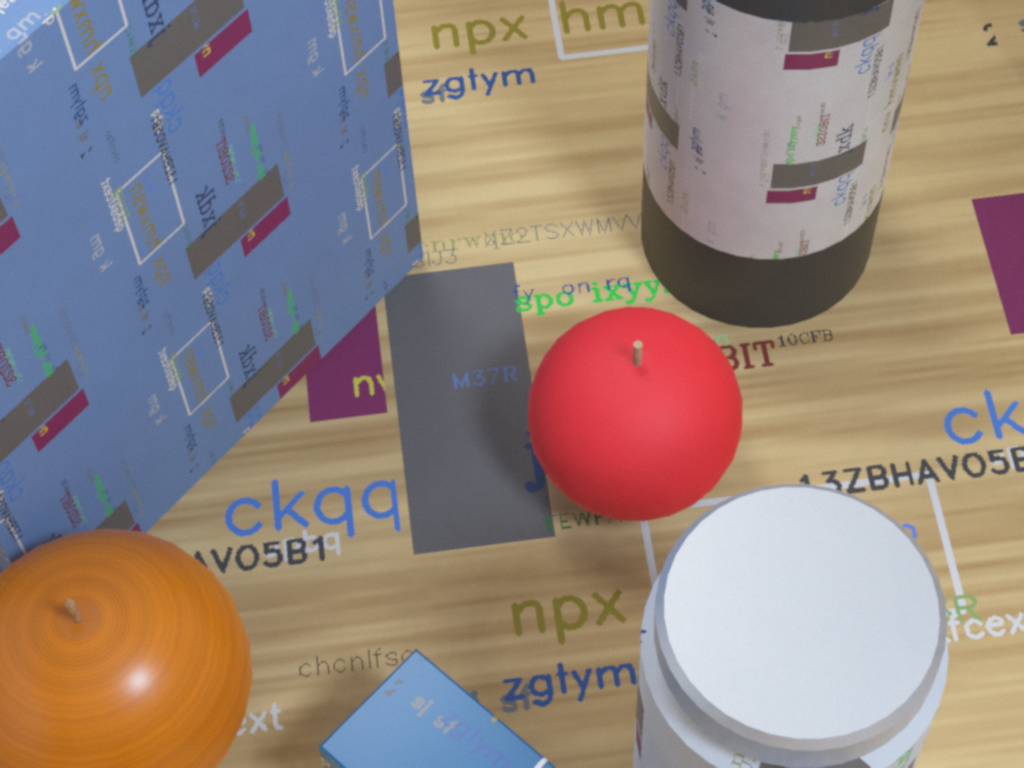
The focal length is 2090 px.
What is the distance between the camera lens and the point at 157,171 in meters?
0.531

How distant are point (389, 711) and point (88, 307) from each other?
0.134 m

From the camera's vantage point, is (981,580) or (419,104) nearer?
(981,580)

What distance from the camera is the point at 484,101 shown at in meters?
0.720

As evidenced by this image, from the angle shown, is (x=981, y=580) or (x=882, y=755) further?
(x=981, y=580)

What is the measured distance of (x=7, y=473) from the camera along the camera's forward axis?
21.87 inches

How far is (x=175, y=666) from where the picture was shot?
21.53 inches

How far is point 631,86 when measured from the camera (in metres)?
0.722

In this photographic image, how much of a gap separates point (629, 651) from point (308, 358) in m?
0.139

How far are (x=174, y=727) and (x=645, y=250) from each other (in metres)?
0.232

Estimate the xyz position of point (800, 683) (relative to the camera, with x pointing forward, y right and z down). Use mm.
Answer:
(467, 64, 67)

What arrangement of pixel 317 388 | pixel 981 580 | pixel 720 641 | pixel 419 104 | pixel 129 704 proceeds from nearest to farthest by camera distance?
pixel 720 641 < pixel 129 704 < pixel 981 580 < pixel 317 388 < pixel 419 104

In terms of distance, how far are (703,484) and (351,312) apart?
0.133 meters

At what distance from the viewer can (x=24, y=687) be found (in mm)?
541

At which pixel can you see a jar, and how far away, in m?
[791, 638], 0.473 m

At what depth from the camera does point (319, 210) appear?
0.612 meters

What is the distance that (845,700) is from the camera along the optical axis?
0.465 m

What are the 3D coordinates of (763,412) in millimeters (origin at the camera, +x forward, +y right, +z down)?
(655, 79, 9)
